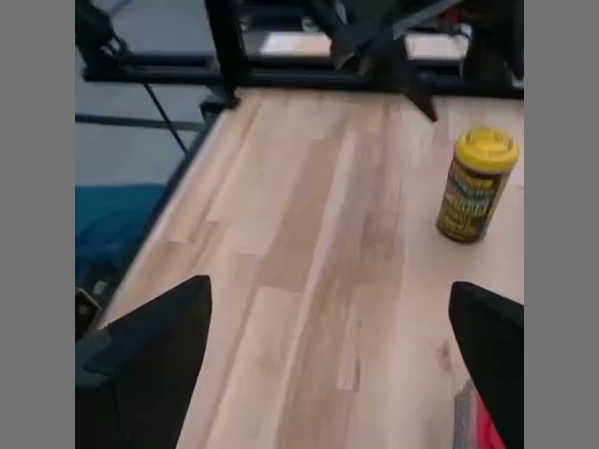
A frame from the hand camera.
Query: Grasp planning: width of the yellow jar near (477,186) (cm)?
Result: 4.8 cm
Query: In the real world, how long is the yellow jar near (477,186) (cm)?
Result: 11.4 cm
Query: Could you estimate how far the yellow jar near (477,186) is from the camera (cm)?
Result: 34.2 cm
